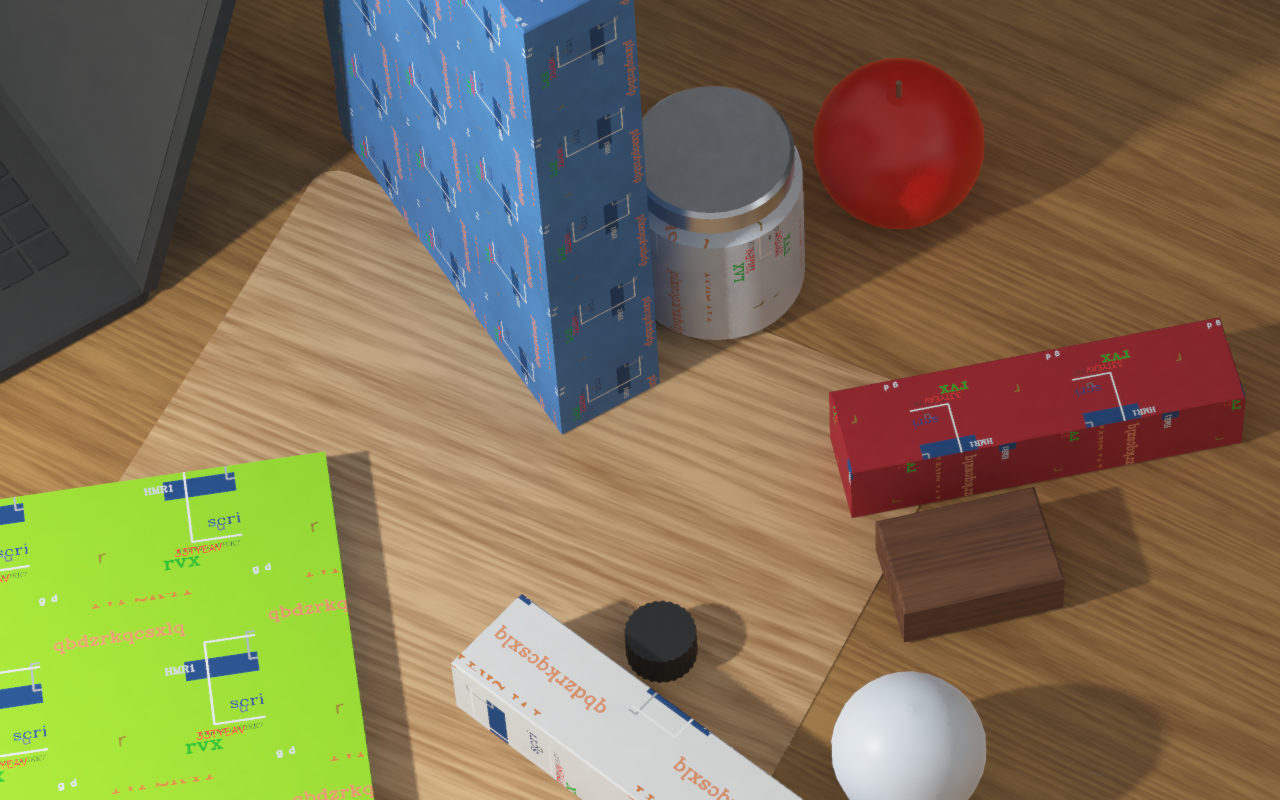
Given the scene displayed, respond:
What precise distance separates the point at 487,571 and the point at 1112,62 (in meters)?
0.404

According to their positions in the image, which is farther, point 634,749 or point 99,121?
point 99,121

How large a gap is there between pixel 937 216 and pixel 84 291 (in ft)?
1.301

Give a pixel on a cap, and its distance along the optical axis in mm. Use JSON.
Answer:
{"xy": [661, 641], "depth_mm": 2381}

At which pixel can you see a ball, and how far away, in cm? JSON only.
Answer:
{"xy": [908, 741], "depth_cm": 229.6}

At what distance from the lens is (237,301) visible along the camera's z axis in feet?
8.250

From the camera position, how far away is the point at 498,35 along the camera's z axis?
2.251m

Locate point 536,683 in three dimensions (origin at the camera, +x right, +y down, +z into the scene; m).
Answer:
(-0.045, 0.123, 2.348)

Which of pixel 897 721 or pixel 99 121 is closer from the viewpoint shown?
pixel 897 721

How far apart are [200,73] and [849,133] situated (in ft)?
0.982

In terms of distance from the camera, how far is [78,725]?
2369 mm

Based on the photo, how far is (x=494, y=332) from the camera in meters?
2.486

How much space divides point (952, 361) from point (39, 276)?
425mm

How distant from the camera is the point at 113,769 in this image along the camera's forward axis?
2.356m

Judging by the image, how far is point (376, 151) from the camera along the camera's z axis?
2523mm

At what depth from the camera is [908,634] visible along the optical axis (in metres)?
2.390

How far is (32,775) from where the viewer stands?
2356 millimetres

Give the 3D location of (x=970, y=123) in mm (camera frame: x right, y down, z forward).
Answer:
(152, -127, 2483)
